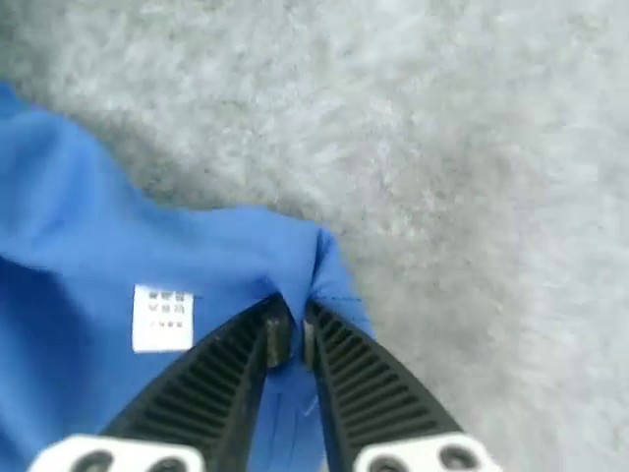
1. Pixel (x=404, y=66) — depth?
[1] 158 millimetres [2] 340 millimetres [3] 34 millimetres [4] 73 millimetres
1
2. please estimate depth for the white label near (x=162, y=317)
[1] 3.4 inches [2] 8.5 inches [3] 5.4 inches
3
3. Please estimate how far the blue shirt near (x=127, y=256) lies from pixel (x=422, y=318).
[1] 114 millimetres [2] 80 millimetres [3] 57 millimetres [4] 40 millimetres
1
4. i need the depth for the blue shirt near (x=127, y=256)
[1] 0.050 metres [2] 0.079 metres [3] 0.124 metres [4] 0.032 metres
3
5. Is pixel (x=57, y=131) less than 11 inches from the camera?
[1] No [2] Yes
2
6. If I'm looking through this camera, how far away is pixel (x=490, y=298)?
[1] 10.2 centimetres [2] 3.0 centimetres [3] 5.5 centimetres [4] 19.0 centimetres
4
